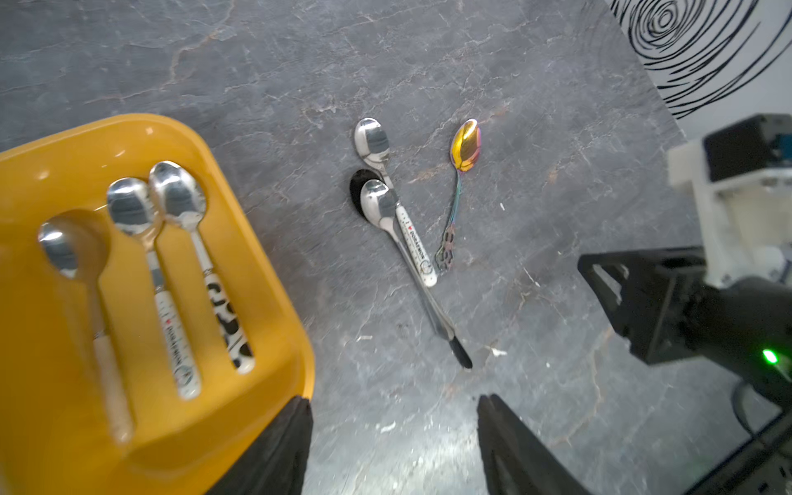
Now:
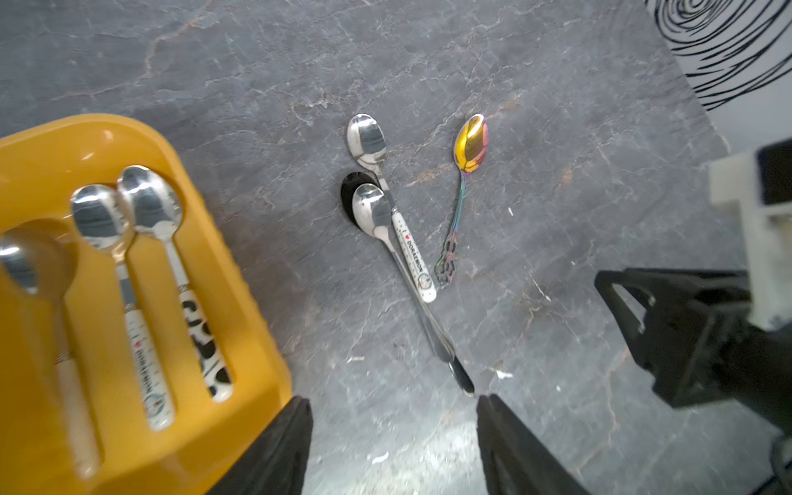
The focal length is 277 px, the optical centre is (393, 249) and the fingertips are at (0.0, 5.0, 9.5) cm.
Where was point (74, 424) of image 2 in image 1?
[109, 394]
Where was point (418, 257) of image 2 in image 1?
[420, 246]
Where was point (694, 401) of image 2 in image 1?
[665, 359]
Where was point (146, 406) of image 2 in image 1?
[176, 377]
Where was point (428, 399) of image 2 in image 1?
[431, 374]
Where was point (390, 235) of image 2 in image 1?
[394, 226]
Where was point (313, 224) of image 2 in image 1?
[324, 216]
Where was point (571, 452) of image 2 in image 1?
[561, 422]
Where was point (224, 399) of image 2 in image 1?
[247, 372]
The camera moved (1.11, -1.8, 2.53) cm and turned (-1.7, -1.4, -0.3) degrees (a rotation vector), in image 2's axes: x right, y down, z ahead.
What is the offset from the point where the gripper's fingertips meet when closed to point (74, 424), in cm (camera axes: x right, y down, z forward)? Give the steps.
Match in image 1: (109, 394)
Lens distortion: small
Corrected for the turn = (109, 394) rotated by (1.7, 1.4, 0.3) degrees = (126, 379)
Disparity in x = 126 − 74 = 52 px
Pixels from centre = 126 − 393 = -267 px
Depth = (focal length × move right − pixels from centre × move ahead) / disparity = (277 × 1.11 − (-267) × 2.53) / 52 = (307.47 − (-675.51)) / 52 = 982.98 / 52 = 18.9 cm
Right of the camera ≈ -21.9 cm
Down from the camera ≈ 11.2 cm
From the fingertips = (right, down, depth) − fingertips = (-21.9, 11.2, 18.9) − (0.0, 5.0, 9.5) = (-21.9, 6.2, 9.4) cm
Between the fingers? no
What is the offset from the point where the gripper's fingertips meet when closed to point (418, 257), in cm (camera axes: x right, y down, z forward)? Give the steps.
Match in image 1: (420, 246)
Lens distortion: small
Corrected for the turn = (420, 246) rotated by (1.7, 1.4, 0.3) degrees = (427, 238)
Disparity in y = 238 − 257 = -19 px
Pixels from centre = 238 − 249 = -11 px
Depth = (focal length × move down − pixels from centre × move ahead) / disparity = (277 × (-1.8) − (-11) × 2.53) / (-19) = (-498.6 − (-27.83)) / (-19) = -470.77 / (-19) = 24.8 cm
Right of the camera = (x − centre x) × depth / focal length = (418 − 393) × 24.8 / 277 = 2.2 cm
Down from the camera = (y − centre y) × depth / focal length = (257 − 249) × 24.8 / 277 = 0.7 cm
From the fingertips = (right, down, depth) − fingertips = (2.2, 0.7, 24.8) − (0.0, 5.0, 9.5) = (2.2, -4.3, 15.3) cm
Between the fingers? no
